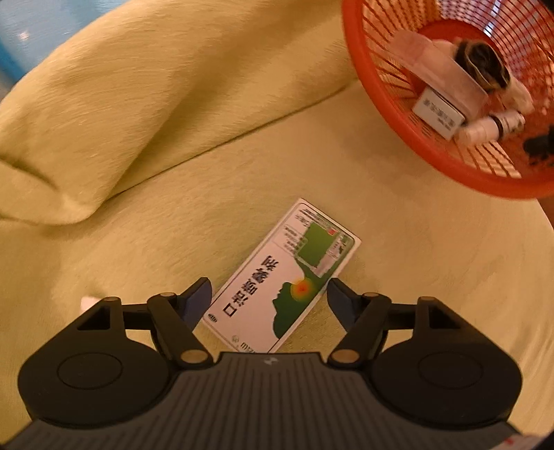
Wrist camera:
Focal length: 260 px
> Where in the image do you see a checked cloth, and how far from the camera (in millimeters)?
not in this picture
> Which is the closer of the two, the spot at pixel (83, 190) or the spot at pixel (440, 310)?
the spot at pixel (440, 310)
